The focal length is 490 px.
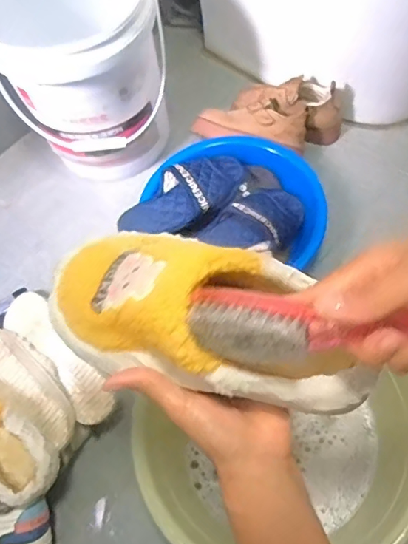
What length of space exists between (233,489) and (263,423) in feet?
0.16

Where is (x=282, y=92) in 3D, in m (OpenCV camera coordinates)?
(0.160, -0.363, 0.973)

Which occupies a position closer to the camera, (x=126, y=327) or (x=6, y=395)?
(x=126, y=327)

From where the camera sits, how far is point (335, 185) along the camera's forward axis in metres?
0.98

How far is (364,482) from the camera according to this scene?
0.73 metres

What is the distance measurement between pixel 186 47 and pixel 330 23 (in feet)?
1.33

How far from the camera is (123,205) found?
1015 millimetres

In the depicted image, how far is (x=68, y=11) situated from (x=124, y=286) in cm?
69.0

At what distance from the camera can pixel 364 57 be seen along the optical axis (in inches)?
36.34

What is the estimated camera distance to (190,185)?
896 millimetres

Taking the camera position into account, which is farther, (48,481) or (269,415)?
(48,481)

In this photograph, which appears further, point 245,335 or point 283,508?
point 283,508

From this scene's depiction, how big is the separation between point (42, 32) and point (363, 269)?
30.49 inches

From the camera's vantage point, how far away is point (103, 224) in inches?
39.74

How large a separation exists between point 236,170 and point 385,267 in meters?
0.69

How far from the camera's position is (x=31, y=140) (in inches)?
43.50

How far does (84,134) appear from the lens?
919 millimetres

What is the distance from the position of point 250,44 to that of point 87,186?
0.47 metres

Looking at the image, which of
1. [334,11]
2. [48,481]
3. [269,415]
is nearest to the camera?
[269,415]

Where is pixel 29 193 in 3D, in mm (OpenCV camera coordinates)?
(-372, -169, 1076)

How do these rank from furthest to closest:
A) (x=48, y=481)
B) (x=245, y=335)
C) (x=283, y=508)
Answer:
(x=48, y=481) → (x=283, y=508) → (x=245, y=335)

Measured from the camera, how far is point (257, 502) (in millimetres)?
318

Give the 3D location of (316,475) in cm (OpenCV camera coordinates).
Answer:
(17.1, 30.8, 73.5)
